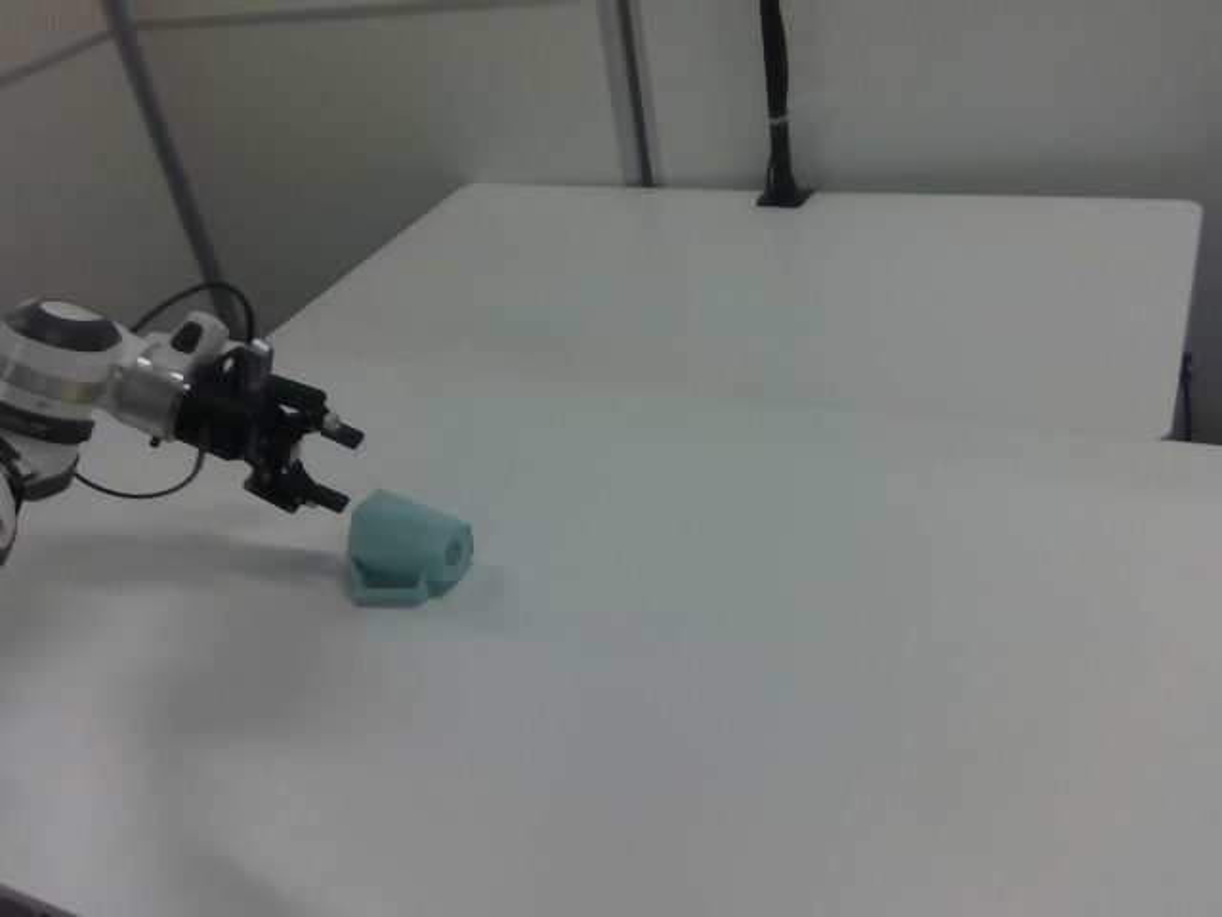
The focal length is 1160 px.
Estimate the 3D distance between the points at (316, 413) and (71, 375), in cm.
21.4
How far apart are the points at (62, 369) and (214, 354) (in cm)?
16.8
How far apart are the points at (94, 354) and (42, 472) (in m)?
0.116
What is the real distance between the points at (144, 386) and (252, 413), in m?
0.104
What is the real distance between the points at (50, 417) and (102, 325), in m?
0.097
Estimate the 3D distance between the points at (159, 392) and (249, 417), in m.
0.085
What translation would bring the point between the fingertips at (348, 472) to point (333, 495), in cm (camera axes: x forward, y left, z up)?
2.9, 2.2, -2.4
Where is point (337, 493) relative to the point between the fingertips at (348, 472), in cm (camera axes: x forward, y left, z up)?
3.3, 1.9, -2.2
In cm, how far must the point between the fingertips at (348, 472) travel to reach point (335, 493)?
4.4
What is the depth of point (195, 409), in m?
1.115
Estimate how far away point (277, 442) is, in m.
1.136
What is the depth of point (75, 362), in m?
1.028
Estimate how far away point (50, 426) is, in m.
1.034
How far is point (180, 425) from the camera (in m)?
1.128
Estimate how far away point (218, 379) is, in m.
1.138
